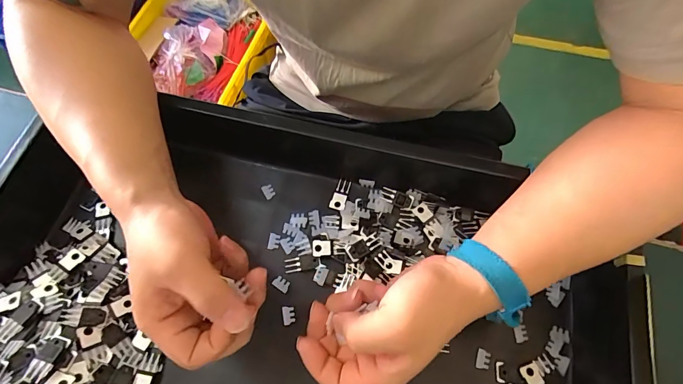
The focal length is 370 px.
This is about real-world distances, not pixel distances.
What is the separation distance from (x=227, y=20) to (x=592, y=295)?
1.375 metres

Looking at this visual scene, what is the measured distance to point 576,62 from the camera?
133.9 cm

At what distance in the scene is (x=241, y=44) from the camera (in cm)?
129.3

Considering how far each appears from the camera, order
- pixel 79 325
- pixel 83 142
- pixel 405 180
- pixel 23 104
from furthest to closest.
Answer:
pixel 23 104 > pixel 405 180 > pixel 79 325 > pixel 83 142

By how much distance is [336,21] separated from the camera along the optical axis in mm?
313

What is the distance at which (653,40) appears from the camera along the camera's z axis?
9.31 inches

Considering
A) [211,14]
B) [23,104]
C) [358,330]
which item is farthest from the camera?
[211,14]

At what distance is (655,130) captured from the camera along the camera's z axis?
251 millimetres

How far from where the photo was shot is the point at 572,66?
1342 mm

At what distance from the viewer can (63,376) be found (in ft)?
0.960

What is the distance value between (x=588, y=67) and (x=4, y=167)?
1.601 metres

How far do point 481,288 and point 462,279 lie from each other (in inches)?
0.49

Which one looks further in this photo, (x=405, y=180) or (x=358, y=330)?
(x=405, y=180)

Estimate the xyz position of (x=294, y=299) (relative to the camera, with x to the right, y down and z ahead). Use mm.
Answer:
(-45, 102, 348)

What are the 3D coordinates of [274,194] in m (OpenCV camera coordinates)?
(-0.071, 0.003, 0.392)

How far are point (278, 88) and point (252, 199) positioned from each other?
0.812 ft

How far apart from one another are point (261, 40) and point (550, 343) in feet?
3.920

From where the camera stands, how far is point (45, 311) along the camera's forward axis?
312 mm

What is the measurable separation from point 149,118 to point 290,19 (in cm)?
15.4

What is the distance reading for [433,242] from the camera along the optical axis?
1.186 ft

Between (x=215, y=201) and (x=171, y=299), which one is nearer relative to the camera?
(x=171, y=299)

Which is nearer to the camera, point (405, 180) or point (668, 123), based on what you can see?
point (668, 123)

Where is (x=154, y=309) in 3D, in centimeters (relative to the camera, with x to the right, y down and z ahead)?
(-12.0, 7.5, 23.5)
